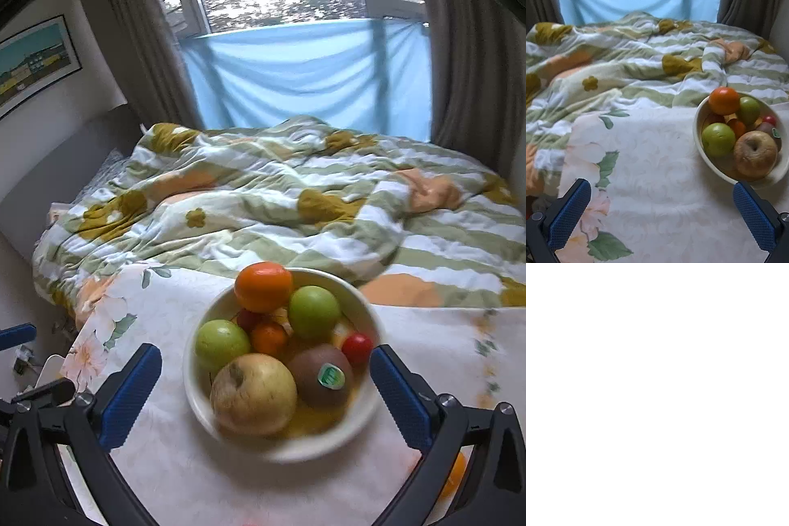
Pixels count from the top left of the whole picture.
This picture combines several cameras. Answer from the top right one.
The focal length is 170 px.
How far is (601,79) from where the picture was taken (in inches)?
24.20

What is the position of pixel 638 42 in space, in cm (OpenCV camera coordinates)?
(-9.8, -44.2, 75.1)

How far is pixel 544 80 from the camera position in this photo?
2.155 ft

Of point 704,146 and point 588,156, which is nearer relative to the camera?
point 704,146

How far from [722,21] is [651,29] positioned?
0.691 metres

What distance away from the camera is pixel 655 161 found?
275 millimetres

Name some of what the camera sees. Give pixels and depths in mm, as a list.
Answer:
- bare floral tablecloth [663, 184]: 253 mm

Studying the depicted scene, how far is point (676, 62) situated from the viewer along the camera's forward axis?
0.641 m

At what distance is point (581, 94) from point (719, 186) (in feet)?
1.885

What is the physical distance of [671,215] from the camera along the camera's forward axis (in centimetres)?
22.6

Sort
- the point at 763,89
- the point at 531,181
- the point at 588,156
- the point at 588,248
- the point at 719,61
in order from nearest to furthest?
the point at 588,248 → the point at 588,156 → the point at 531,181 → the point at 763,89 → the point at 719,61

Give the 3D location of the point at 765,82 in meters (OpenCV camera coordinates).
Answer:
(0.501, -0.231, 0.648)

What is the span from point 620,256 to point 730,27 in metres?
1.361

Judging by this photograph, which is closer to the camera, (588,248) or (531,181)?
(588,248)

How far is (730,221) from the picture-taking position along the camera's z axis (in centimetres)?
21.4

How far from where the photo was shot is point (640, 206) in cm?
23.5

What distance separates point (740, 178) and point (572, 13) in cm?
158.9

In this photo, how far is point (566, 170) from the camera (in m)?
0.262
